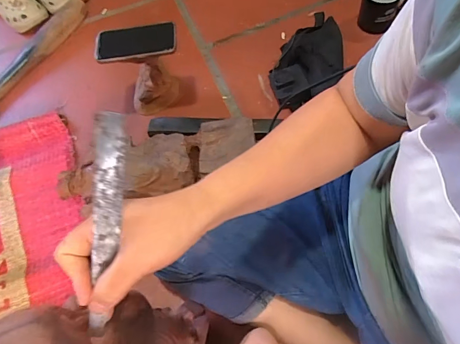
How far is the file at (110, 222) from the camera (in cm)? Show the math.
Endpoints: (110, 111), (103, 331)
Actual span ≈ 16.8 cm
Span in the image = √((110 − 103)² + (331 − 111)²) = 220 px
Focal length ≈ 360 px
Depth = focal length × actual span ÷ span in the image = 360 × 16.8 ÷ 220 = 27.5 cm
